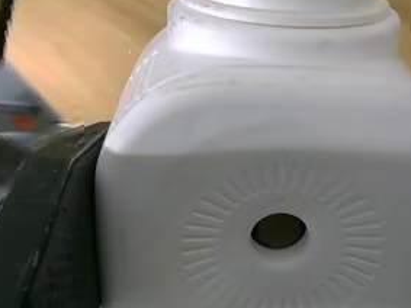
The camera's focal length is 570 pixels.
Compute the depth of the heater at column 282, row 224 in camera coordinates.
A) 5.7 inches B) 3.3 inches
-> B)
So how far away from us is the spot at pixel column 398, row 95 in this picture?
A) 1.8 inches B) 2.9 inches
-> B)
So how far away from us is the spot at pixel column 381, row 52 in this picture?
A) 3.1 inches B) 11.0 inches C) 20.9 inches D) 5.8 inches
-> A)
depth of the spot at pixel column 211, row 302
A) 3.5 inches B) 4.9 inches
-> A)
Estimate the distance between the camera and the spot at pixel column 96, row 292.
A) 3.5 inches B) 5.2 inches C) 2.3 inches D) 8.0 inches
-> A)
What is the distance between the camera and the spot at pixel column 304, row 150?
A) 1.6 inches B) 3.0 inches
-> B)
